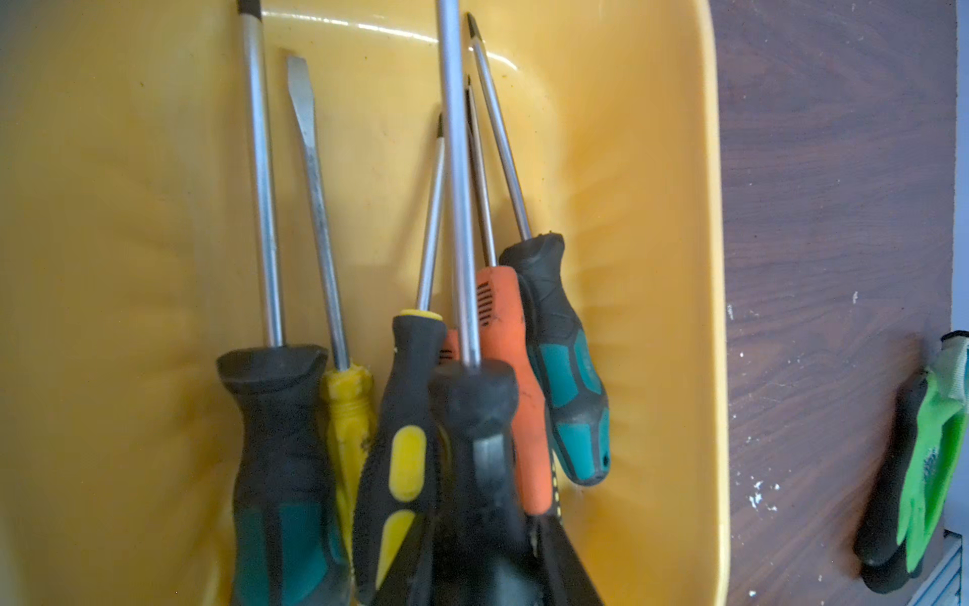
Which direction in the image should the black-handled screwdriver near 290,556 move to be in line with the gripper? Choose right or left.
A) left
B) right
B)

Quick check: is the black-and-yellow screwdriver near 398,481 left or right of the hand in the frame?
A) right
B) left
B)

